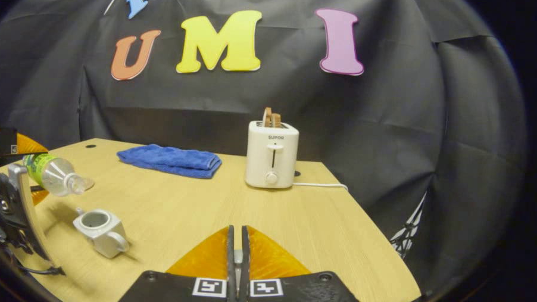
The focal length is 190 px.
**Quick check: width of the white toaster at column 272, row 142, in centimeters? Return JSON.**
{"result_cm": 12.2}

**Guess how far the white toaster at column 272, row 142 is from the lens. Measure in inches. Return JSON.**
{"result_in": 17.5}

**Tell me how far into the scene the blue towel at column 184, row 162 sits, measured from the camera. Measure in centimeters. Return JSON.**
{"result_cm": 56.4}

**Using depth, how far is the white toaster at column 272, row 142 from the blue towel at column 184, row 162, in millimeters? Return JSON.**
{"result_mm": 284}

